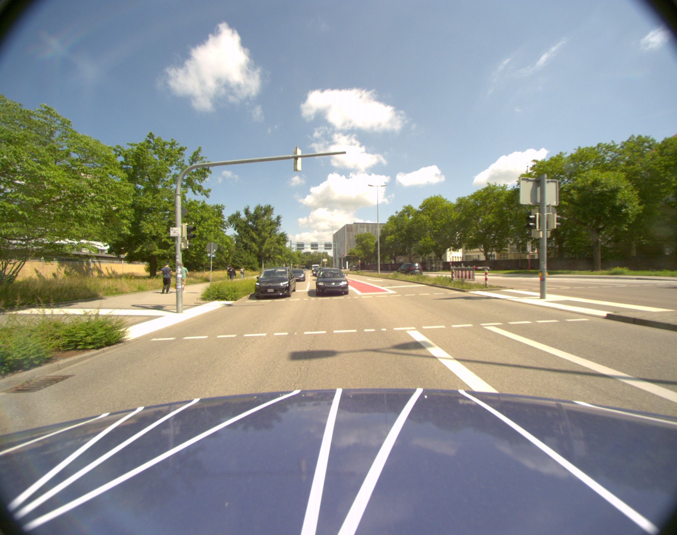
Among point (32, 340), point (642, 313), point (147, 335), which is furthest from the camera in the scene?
point (642, 313)

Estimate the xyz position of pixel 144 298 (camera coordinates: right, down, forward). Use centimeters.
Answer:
(-1022, 147, 1242)

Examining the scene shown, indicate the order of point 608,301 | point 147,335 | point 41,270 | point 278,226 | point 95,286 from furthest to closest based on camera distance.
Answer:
point 278,226, point 41,270, point 95,286, point 608,301, point 147,335

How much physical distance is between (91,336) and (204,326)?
8.71ft

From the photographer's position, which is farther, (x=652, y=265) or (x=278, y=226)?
(x=278, y=226)

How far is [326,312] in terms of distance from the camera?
8.66 m

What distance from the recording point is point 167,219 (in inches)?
814

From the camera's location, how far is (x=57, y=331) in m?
4.60

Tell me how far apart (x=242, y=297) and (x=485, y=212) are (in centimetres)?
5009

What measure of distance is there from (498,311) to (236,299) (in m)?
11.1

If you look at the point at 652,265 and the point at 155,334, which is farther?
the point at 652,265

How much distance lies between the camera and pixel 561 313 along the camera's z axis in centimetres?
710

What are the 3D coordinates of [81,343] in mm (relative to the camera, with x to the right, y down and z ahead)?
(-4967, 1414, 4566)

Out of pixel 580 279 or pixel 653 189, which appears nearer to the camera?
pixel 580 279

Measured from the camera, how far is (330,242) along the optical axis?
57370 mm

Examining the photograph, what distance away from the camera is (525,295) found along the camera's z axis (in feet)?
34.8

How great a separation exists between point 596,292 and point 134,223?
30398 mm

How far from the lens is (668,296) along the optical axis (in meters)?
9.31

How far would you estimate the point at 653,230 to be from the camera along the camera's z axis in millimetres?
28613

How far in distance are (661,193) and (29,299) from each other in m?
61.5

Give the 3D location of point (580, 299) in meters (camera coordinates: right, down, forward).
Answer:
(9.51, 1.15, 9.39)

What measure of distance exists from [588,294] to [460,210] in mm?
41318

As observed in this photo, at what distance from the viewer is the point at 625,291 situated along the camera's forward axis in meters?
11.1
